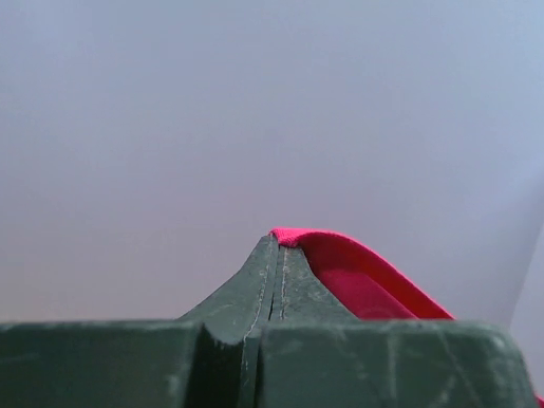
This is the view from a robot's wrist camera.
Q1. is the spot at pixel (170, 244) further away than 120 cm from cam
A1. No

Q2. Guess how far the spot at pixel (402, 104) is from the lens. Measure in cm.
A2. Looks like 82.0 cm.

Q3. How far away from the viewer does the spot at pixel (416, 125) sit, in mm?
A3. Around 837 mm.

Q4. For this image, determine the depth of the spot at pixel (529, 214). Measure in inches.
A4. About 38.3 in.

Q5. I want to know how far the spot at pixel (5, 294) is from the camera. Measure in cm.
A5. Roughly 68.7 cm from the viewpoint.

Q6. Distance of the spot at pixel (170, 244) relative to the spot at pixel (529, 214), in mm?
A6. They're about 845 mm apart.

